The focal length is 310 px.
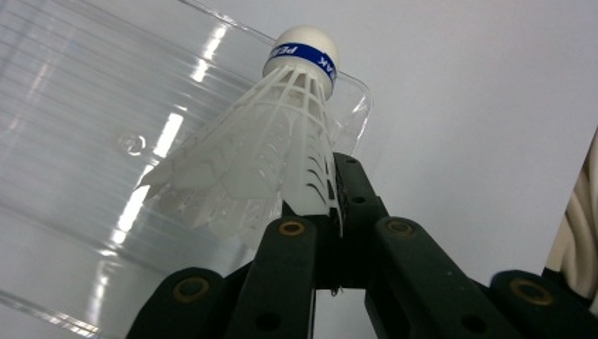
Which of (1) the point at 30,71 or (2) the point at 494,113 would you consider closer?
(1) the point at 30,71

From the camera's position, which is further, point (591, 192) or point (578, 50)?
point (591, 192)

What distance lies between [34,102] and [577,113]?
40.4 cm

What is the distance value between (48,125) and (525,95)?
352 mm

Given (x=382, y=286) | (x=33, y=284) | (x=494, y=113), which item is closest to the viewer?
(x=382, y=286)

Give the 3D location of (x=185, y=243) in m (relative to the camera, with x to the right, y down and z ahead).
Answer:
(-0.078, 0.051, 0.210)

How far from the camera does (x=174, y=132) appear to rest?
0.698 feet

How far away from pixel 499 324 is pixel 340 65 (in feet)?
0.679

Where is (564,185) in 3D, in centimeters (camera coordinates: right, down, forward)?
(21.1, 1.3, 24.1)

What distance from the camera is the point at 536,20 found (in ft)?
0.804

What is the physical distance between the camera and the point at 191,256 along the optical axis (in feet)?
0.688

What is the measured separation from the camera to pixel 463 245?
0.756 feet

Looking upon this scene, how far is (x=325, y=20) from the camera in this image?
0.228 metres

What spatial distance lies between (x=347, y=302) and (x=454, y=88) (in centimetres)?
18.1

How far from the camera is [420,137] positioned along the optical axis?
23.1 centimetres

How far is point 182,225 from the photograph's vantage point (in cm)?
21.0

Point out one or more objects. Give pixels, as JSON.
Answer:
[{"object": "clear tray", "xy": [78, 127]}]

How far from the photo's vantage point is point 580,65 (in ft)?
0.809
